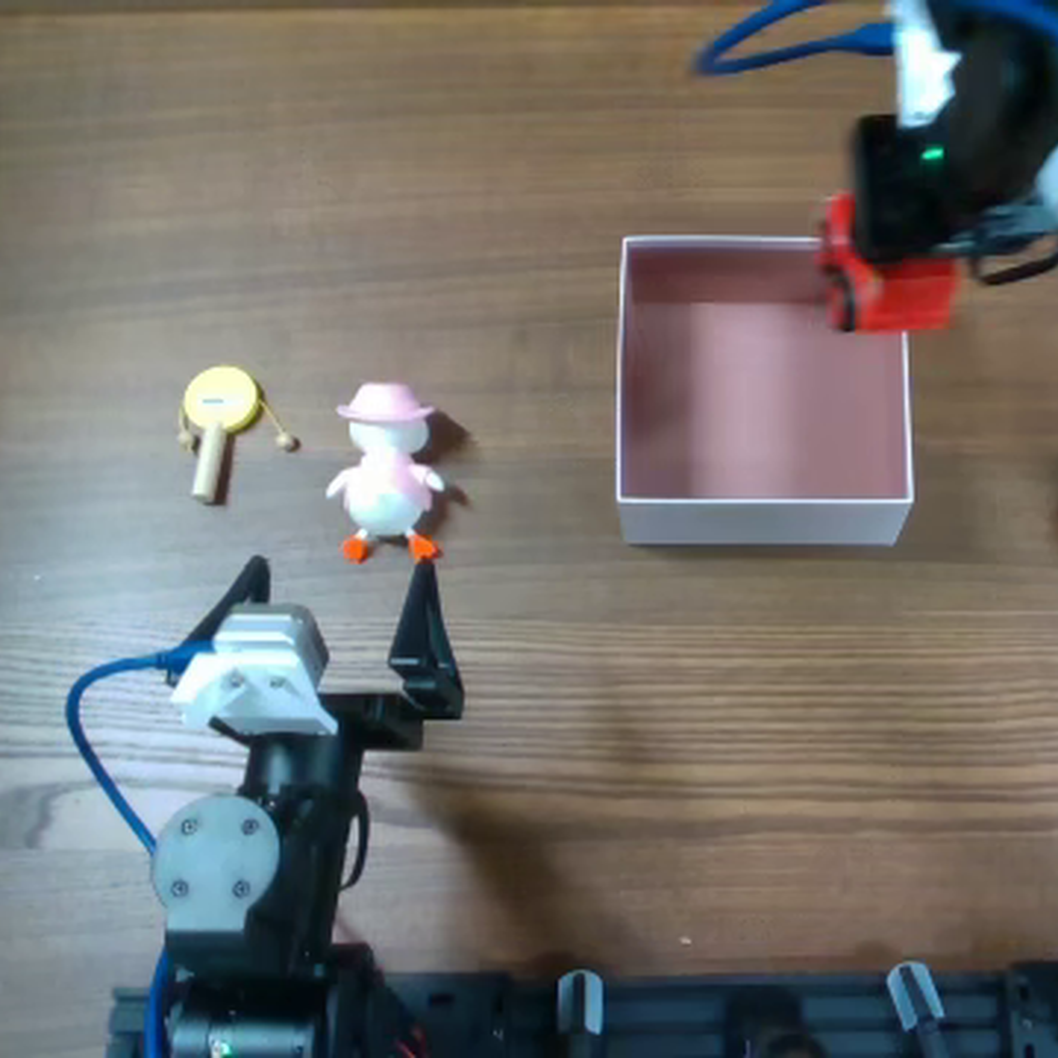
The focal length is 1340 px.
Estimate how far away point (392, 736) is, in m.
0.709
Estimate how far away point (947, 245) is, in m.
0.666
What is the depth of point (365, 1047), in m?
0.712
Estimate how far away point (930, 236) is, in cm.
65.8
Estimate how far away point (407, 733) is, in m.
0.713
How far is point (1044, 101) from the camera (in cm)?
49.4
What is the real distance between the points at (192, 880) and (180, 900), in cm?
1.0
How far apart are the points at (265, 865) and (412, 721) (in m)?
0.147
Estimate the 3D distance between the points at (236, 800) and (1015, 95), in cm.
44.2
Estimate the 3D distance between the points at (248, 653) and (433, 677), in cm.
12.8
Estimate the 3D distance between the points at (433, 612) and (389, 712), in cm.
7.3
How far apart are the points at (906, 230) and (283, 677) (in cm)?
38.8
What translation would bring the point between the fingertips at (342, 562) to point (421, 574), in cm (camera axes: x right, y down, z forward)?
4.9, 0.6, -2.2
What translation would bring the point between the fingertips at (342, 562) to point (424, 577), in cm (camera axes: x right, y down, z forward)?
5.1, 0.8, -2.0
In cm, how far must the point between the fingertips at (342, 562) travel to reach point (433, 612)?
6.1
